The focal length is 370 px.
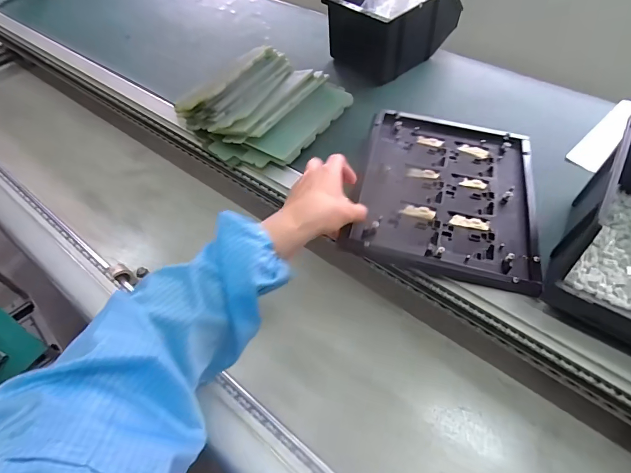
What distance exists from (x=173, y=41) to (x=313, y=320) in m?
0.753

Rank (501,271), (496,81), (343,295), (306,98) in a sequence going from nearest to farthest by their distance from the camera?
(501,271) < (343,295) < (306,98) < (496,81)

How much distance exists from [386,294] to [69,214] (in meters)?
0.575

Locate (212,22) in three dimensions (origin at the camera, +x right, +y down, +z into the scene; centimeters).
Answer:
(-25.3, -52.9, 91.1)

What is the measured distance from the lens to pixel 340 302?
53.4cm

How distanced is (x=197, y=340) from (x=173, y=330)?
0.025 metres

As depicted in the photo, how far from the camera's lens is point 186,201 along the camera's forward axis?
27.87 inches

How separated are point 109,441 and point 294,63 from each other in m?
0.734

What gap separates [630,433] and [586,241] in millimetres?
277

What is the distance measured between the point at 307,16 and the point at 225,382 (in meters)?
0.843

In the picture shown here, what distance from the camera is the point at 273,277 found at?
1.095 feet

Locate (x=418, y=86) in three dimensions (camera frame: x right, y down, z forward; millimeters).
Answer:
(186, -272, 671)

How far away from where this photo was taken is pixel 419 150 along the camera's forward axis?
1.790ft

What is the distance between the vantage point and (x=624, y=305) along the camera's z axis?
0.366 metres

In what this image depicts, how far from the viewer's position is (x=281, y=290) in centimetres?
52.3

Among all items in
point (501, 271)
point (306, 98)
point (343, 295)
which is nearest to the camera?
point (501, 271)

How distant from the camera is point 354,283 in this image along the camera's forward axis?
547 millimetres

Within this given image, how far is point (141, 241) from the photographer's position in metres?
0.653

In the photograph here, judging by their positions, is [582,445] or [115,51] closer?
[582,445]

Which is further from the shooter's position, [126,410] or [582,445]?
[582,445]

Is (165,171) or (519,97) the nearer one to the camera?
(519,97)

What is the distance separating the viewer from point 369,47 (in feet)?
2.112

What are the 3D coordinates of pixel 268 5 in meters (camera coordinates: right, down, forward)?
(-0.120, -0.584, 0.932)
